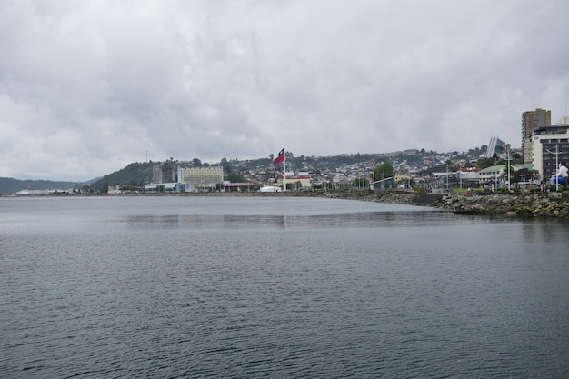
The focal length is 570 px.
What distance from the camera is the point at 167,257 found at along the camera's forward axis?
34375 millimetres

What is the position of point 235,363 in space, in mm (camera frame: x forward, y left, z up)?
(15062, 1276, -4556)

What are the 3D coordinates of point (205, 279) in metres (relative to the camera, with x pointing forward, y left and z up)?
(26.36, 3.61, -4.13)

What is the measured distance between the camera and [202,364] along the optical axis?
15.0 m

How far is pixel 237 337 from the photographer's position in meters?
17.1

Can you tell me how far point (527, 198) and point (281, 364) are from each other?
66432 mm

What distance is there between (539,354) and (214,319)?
9914mm

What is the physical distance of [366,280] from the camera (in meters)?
25.4

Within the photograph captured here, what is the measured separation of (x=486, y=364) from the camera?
48.4 feet

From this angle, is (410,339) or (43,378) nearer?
(43,378)

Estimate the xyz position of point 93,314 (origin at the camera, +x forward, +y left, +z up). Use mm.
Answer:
(19859, 6621, -4341)

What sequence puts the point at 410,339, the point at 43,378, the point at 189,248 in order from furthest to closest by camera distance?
1. the point at 189,248
2. the point at 410,339
3. the point at 43,378

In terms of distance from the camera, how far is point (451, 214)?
73062 mm

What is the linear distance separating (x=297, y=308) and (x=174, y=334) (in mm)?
4769

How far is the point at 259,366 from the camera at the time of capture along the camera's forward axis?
14.8 meters

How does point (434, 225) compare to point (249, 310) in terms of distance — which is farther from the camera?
point (434, 225)

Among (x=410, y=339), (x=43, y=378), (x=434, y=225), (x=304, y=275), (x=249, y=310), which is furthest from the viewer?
(x=434, y=225)

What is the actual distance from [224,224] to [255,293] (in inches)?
1621

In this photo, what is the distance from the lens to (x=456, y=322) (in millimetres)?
18406

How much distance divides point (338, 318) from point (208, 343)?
4601mm

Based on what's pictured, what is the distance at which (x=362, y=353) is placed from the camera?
15.7 metres

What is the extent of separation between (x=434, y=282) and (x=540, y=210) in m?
45.6

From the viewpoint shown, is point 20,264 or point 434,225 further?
point 434,225
